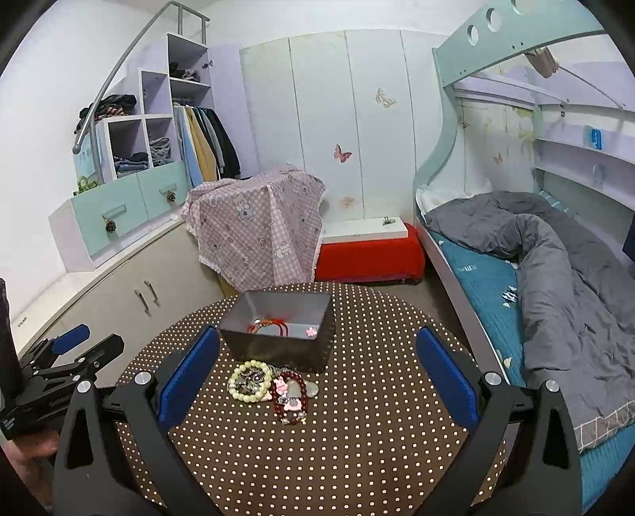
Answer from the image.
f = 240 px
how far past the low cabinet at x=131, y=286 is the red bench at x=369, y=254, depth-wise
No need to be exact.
About 31 in.
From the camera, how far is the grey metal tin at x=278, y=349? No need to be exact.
About 12 in.
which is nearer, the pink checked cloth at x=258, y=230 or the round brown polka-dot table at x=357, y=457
The nearer one is the round brown polka-dot table.
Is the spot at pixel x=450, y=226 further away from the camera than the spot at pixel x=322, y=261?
no
